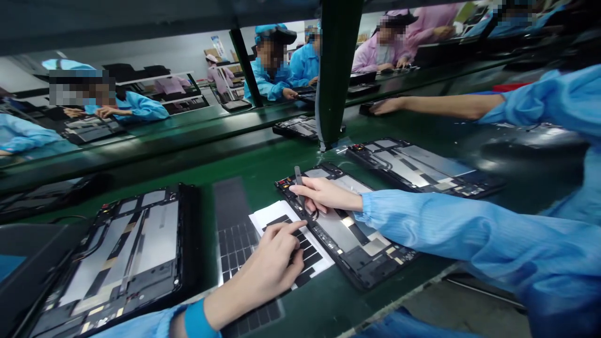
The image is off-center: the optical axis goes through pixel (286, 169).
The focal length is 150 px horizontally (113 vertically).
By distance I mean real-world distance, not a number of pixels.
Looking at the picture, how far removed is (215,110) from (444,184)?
114.60 inches

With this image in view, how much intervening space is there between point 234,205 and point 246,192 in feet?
0.15

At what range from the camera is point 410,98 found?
471mm

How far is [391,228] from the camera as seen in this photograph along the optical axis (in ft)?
0.59

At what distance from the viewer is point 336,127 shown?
36.8 centimetres

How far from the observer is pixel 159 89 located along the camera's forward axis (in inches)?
119.62

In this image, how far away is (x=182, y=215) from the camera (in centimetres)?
25.9

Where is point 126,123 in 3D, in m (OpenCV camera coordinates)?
(-0.962, -0.371, 0.881)

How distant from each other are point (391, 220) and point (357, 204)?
43mm

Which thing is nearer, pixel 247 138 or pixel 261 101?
pixel 247 138

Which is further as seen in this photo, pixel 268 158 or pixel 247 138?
pixel 247 138

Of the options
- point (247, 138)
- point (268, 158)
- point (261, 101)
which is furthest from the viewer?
point (261, 101)

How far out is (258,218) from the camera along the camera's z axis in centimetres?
28.2

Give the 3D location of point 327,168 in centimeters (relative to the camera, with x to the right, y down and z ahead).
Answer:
(10.0, -0.5, 34.0)

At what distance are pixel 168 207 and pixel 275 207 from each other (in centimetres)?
20.3

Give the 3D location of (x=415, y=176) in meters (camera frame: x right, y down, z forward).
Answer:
(0.259, 0.017, 0.289)

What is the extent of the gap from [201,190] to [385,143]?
1.654ft

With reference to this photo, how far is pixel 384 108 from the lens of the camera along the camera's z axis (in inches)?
21.83

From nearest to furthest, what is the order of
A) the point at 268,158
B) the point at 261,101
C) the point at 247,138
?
the point at 268,158, the point at 247,138, the point at 261,101

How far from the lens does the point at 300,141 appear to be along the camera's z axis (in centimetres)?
52.1

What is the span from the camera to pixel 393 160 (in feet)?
1.09

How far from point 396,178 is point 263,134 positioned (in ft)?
1.67
